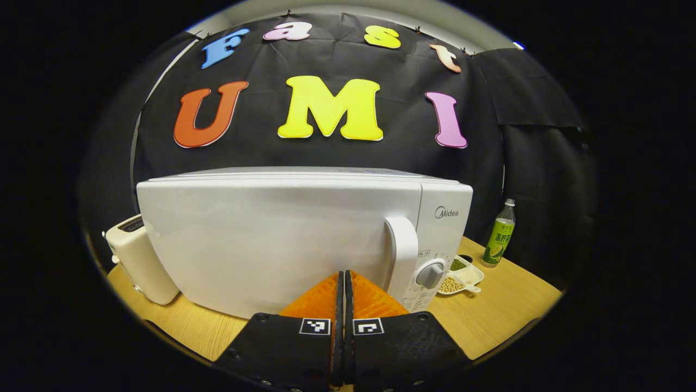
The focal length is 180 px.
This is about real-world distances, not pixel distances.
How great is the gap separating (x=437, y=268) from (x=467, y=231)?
730mm

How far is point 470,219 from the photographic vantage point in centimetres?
68.3

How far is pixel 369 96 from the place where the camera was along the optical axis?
0.517 meters

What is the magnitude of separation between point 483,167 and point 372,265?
0.847 m

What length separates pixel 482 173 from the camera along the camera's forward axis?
0.649m

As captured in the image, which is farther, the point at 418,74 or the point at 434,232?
the point at 418,74

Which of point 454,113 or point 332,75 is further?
point 454,113

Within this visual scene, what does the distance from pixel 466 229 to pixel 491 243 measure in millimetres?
417

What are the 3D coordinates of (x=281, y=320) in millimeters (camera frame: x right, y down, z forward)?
(-32, 69, 62)

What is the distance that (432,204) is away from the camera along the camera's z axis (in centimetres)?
14.8

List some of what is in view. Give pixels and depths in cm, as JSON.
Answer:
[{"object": "microwave", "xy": [283, 234], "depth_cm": 13.2}, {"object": "handle", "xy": [401, 253], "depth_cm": 12.2}]

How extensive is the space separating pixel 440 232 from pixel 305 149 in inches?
18.37

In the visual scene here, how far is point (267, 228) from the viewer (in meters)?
0.129

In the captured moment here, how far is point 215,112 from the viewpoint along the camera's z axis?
15.70 inches

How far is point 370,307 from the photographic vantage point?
8.5cm

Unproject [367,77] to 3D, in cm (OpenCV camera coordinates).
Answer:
(7.8, -52.1, 50.3)

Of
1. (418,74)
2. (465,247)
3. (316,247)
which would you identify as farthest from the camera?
(418,74)

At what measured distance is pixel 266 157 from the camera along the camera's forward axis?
48.2 centimetres
